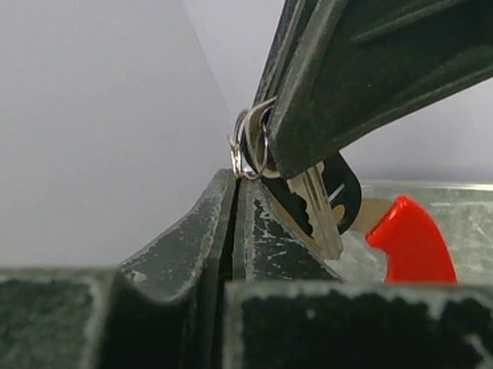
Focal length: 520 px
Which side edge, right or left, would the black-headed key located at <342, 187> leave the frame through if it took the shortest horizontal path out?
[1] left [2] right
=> [2] right
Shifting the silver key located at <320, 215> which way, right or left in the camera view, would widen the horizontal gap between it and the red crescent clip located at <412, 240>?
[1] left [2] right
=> [1] left
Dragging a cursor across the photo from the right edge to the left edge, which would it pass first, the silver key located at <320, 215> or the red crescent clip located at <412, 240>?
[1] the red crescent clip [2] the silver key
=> [1] the red crescent clip
